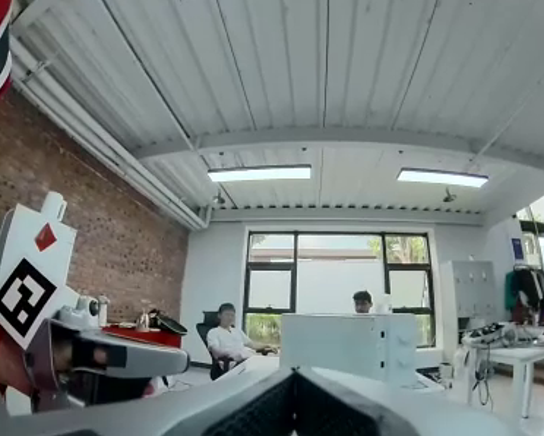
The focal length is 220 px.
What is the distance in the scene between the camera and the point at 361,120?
2.02 metres

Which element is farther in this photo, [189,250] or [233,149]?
[189,250]

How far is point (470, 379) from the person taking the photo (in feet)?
3.02

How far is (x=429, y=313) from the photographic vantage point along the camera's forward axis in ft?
9.72

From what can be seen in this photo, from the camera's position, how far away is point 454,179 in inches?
79.93

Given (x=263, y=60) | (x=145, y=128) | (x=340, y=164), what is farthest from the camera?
(x=340, y=164)

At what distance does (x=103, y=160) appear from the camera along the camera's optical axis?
218.9 centimetres

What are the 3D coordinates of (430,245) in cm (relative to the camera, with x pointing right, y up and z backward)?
(283.0, -39.3, -335.6)

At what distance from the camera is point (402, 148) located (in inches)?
79.65

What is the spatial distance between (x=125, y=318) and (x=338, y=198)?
3463mm

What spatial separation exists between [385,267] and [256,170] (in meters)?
2.73

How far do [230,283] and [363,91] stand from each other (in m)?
3.27

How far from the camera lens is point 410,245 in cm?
353.6

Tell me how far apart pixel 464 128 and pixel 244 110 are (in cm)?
221.5

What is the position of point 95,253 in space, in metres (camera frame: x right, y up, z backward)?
(-1.955, -0.315, -2.110)

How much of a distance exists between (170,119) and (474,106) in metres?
2.95

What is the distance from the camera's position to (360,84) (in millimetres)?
1681

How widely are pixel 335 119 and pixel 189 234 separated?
127.91 inches

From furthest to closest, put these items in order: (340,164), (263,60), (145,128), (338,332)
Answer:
1. (340,164)
2. (145,128)
3. (263,60)
4. (338,332)

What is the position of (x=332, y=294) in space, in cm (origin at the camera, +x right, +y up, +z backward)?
(100.6, -126.3, -341.2)

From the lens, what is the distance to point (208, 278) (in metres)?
3.72

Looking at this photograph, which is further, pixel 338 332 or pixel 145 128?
pixel 145 128

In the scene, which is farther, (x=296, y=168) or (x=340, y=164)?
(x=340, y=164)
